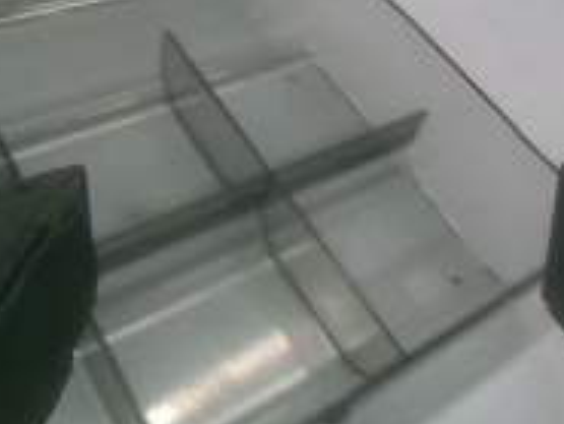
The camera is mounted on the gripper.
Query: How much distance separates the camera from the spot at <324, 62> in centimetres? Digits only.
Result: 23.6
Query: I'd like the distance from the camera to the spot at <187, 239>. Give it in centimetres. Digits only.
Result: 18.6
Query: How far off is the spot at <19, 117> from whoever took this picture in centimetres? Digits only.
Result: 18.8
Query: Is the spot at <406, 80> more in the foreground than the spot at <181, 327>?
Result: no
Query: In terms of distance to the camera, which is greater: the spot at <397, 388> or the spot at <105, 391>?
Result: spot at <397, 388>
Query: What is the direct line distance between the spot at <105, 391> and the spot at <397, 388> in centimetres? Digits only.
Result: 7.7
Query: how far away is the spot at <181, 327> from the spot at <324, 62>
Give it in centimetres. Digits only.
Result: 11.2
